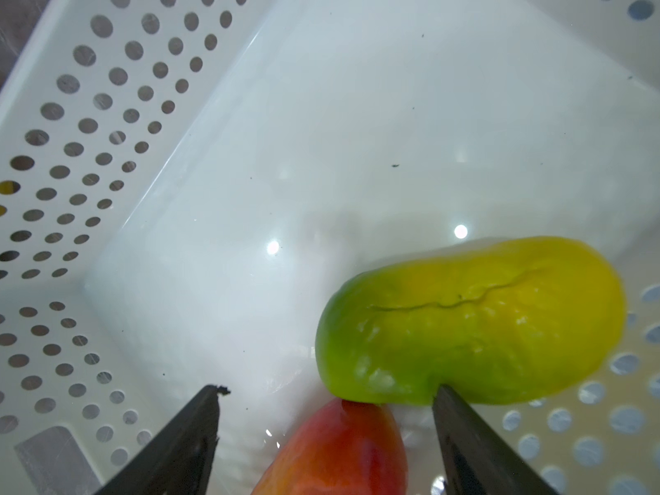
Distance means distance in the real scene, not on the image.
Prompt: What is the Euclidean distance between the spot at (69,215) and the spot at (209,402)?
Response: The distance is about 15.8 cm.

Prompt: How distant is the spot at (276,336) from the spot at (486,287)?
Response: Around 12.2 cm.

Prompt: Range to the spot at (276,336)?
Response: The depth is 17.4 cm.

Prompt: Estimate the true distance between the spot at (92,418) and the spot at (110,145).
Response: It comes to 15.1 cm.

Prompt: Which object has the greater depth, the spot at (69,215) or the spot at (555,47)?
Response: It's the spot at (69,215).

Prompt: please estimate depth for the spot at (209,402)
Response: I'd estimate 8.9 cm.

Prompt: does the spot at (110,145) sit closer to the lens than the spot at (486,287) does
Yes or no?
Response: No.

